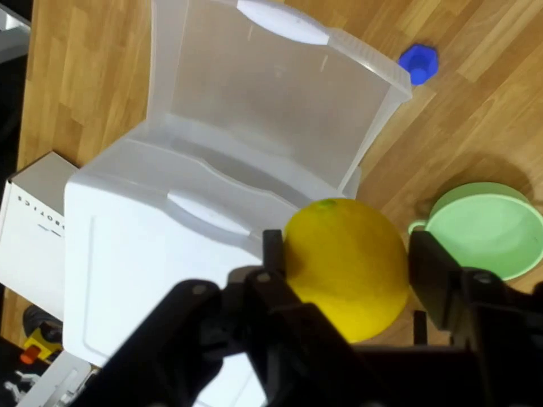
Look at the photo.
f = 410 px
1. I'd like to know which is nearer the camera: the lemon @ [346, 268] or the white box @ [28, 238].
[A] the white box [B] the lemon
[B] the lemon
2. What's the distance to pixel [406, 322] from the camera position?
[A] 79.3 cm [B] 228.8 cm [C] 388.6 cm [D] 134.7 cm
[A] 79.3 cm
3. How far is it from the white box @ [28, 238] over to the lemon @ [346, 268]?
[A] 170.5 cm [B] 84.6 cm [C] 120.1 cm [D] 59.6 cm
[B] 84.6 cm
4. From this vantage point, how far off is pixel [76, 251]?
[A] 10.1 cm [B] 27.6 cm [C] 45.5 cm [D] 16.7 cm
[C] 45.5 cm
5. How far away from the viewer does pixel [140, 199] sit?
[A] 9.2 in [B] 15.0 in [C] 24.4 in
[B] 15.0 in
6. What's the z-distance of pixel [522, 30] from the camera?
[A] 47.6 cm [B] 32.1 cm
[A] 47.6 cm
